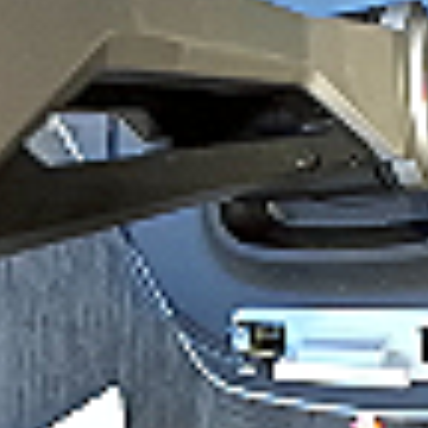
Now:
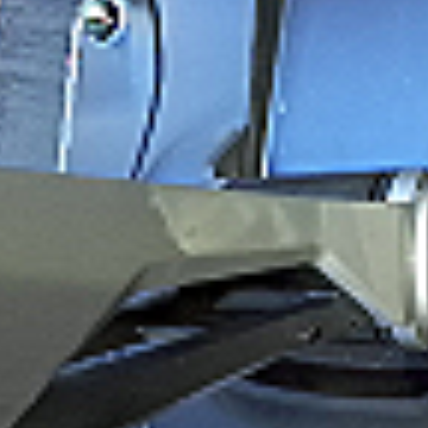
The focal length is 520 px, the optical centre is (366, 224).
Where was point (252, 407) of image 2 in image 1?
[262, 271]
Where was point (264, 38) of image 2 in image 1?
out of view
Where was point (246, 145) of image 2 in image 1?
hidden
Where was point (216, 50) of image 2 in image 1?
out of view
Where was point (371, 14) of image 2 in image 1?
out of view
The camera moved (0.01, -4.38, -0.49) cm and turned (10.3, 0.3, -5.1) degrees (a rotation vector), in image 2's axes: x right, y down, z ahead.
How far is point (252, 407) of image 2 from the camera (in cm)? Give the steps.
Same point in image 1: (262, 271)
Lens distortion: small
Without the rotation = (262, 271) rotated by (-10.3, -0.3, 5.1) degrees = (248, 358)
Disparity in y = 358 - 407 = -49 px
Pixels from centre = 358 - 224 = 134 px
Depth = (focal length × move down - pixels from centre × move ahead) / disparity = (520 × (-4.38) - 134 × (-0.49)) / (-49) = (-2277.6 - (-65.66)) / (-49) = -2211.94 / (-49) = 45.1 cm
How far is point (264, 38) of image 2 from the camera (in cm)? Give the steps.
Same point in image 1: out of view, so can't triangulate
Estimated depth ≈ 51.0 cm
